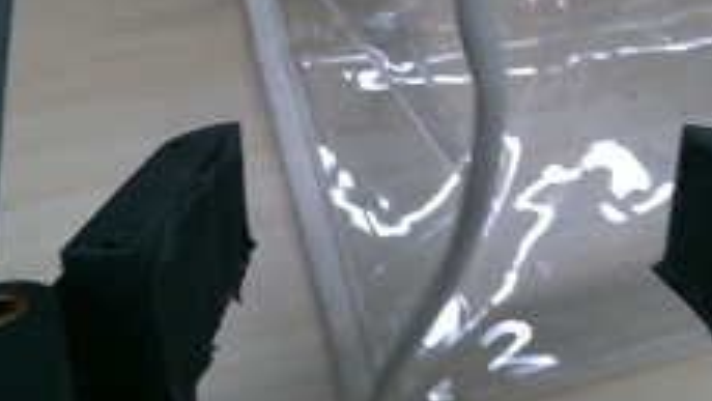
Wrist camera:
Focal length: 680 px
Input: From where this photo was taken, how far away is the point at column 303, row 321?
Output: About 17.5 cm
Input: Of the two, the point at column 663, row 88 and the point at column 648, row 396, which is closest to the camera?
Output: The point at column 648, row 396
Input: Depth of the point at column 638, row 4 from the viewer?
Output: About 21.9 cm
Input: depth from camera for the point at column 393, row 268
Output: About 18.0 cm
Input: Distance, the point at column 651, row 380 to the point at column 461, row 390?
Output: About 4.6 cm
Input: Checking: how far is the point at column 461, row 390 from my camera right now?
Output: About 16.5 cm
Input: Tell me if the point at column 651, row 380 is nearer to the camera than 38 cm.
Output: Yes
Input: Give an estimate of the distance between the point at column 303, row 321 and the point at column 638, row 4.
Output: About 15.3 cm
